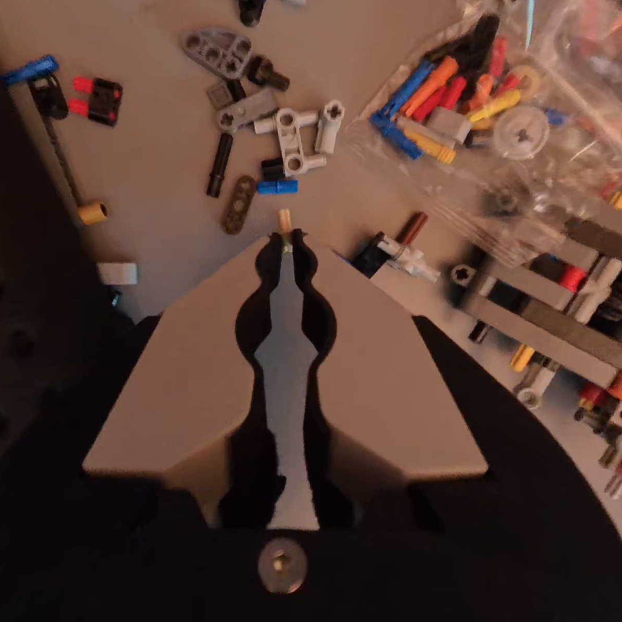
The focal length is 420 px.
Under 9 cm from the camera, the spot at (543,320)? Write 1 for yes and 0 for no. 0
Is the spot at (166,313) further away from the camera than the spot at (295,218)? Write 1 for yes and 0 for no. 0
the camera and the spot at (459,287) more than 7 cm apart? Write 1 for yes and 0 for no. 1
How far away does the spot at (322,11) sit from the point where this was shot in centimetres? Tell me briefly. Depth: 14.6 cm.
